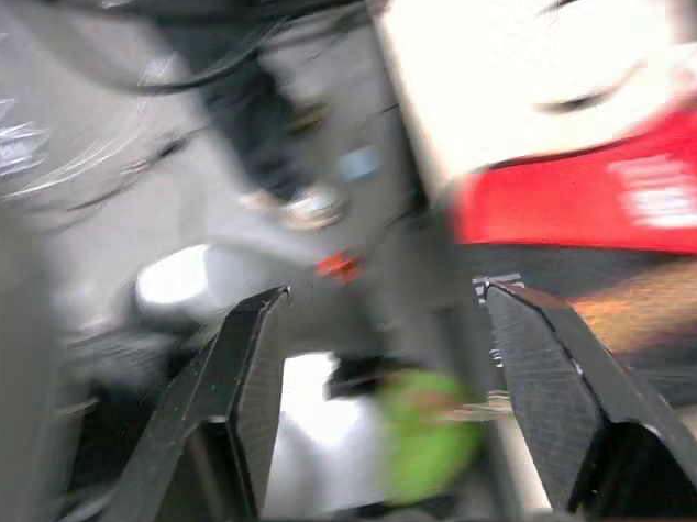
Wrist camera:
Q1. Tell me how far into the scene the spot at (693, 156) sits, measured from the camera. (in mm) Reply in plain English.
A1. The spot at (693, 156) sits 189 mm from the camera.

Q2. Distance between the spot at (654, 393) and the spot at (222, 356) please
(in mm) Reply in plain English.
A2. The vector from the spot at (654, 393) to the spot at (222, 356) has a length of 68 mm.

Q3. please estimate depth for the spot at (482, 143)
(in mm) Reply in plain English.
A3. The camera's distance to the spot at (482, 143) comes out to 210 mm.

